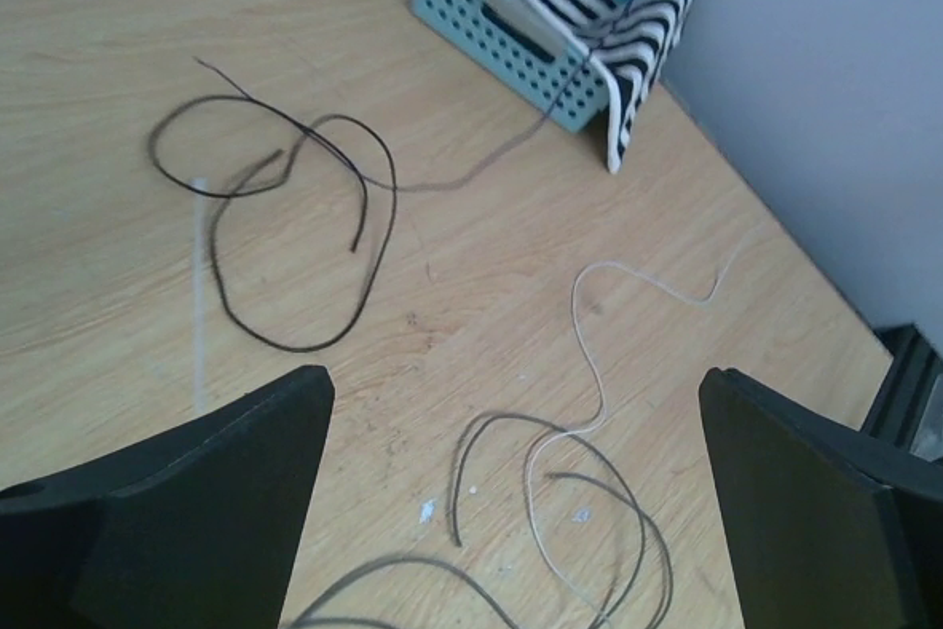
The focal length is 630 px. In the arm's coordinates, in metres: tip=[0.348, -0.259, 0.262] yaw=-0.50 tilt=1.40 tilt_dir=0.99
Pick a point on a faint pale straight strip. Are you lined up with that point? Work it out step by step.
Faint pale straight strip: pixel (198, 304)
Going straight down, the gripper lands at: (303, 542)
Offset right in the image ~ -0.084 m
Offset up in the image ~ 0.132 m
Image right, in the arm's axes = (cos(yaw), sin(yaw)) = (cos(-0.50), sin(-0.50)) = (0.878, -0.479)
Image up, in the arm's axes = (-sin(yaw), cos(yaw)) = (0.479, 0.878)
Move = offset right * image right + offset up * image up = -0.084 * (0.878, -0.479) + 0.132 * (0.479, 0.878) = (-0.011, 0.156) m
Goal = tip + move = (0.348, -0.259) + (-0.011, 0.156) = (0.337, -0.103) m
Distance to move = sqrt((-0.011)**2 + 0.156**2) = 0.156 m
Lined up (within 0.02 m)? 0.156 >= 0.02, so no
